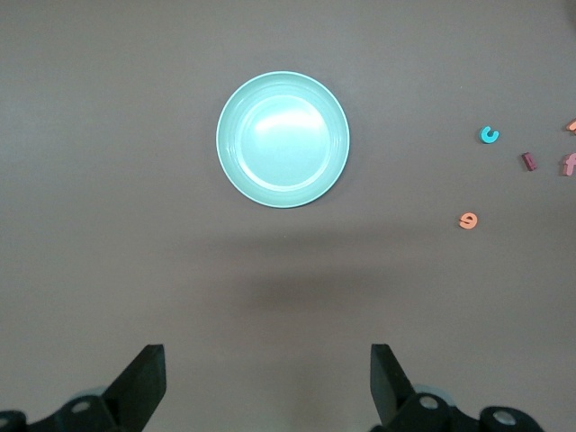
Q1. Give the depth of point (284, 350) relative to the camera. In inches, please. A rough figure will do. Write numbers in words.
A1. twenty-four inches

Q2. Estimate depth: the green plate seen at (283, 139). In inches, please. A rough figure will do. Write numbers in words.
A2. twenty-one inches

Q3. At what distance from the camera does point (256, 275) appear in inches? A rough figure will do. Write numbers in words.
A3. twenty-three inches

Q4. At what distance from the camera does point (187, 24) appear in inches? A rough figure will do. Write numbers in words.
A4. twenty inches

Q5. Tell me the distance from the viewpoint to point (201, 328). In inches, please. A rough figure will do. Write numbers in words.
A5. twenty-four inches

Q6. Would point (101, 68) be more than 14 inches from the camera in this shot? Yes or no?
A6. yes

